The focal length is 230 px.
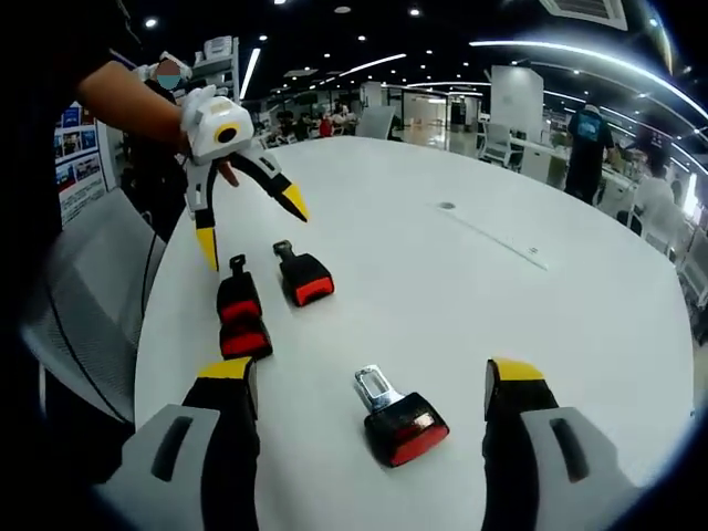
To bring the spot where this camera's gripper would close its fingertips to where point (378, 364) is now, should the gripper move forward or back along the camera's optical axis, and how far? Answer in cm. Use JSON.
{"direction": "forward", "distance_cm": 7.6}

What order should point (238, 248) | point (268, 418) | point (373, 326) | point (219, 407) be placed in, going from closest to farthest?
1. point (219, 407)
2. point (268, 418)
3. point (373, 326)
4. point (238, 248)

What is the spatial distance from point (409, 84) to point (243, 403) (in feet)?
24.64

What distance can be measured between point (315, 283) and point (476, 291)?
0.20 metres

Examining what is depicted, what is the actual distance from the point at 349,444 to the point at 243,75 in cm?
720.4

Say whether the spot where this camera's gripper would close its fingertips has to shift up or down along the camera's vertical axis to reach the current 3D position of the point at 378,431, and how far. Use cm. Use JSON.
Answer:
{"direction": "down", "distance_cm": 5.6}

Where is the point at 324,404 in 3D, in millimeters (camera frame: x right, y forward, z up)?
(-31, 170, -122)

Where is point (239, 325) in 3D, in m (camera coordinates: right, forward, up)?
(-0.123, 0.208, -0.066)

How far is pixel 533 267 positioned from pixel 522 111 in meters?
5.42

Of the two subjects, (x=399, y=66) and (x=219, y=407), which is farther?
(x=399, y=66)

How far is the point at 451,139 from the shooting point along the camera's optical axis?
15.969ft

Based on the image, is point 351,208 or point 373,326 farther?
point 351,208

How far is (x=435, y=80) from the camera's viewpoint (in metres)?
4.95

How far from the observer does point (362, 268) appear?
32.1cm

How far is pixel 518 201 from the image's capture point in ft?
1.70

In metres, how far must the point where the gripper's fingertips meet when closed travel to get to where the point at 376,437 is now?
0.06

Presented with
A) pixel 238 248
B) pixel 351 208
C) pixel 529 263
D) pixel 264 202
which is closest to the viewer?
pixel 529 263

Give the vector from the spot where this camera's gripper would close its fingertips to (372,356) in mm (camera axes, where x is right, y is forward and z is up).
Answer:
(6, 83, -30)

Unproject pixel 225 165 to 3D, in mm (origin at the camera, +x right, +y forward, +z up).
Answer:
(-186, 263, 130)

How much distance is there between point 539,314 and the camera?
22.3 centimetres

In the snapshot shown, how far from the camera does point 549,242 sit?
1.150 feet

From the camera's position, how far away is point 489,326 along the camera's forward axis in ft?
0.73

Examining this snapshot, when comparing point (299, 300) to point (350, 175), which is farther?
point (350, 175)

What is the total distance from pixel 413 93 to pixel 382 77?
118.5cm

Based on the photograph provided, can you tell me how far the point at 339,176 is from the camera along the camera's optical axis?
71.8cm

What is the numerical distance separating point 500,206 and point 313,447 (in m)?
0.59

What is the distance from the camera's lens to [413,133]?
526.1cm
